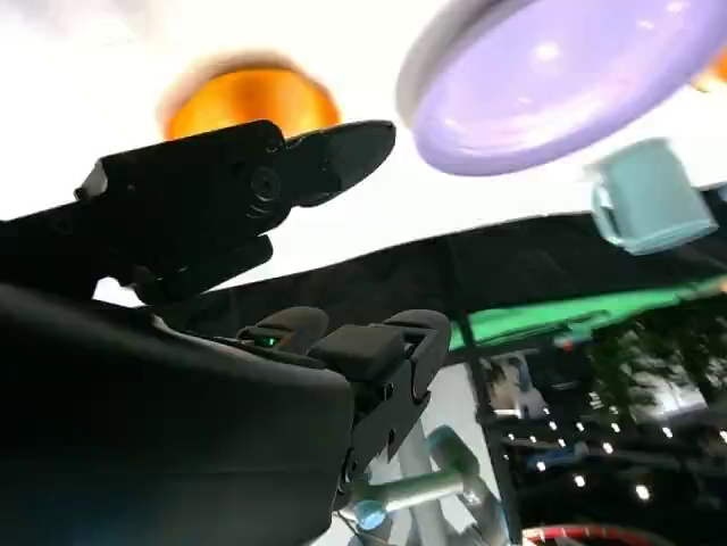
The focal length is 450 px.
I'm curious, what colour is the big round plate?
light purple

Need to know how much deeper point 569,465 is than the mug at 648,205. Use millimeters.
3965 millimetres

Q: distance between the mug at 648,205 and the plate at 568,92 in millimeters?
179 millimetres

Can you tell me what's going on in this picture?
Black robot grippers are seen close up by a white table holding some dishes, with a dark room dotted with small lights in the background.

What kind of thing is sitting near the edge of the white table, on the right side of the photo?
a mug

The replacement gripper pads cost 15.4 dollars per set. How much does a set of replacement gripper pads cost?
A set costs 15.4 dollars.

